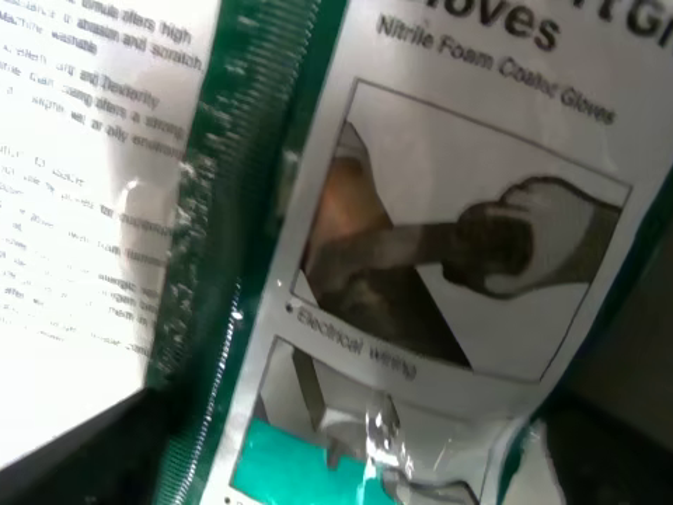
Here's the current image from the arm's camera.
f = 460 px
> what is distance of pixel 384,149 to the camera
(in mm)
74 millimetres
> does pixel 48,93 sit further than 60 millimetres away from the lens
Yes
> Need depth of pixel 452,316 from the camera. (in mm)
79 millimetres
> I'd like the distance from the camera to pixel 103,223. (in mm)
92 millimetres
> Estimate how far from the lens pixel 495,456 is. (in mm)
87 millimetres
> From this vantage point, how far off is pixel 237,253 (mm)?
85 millimetres
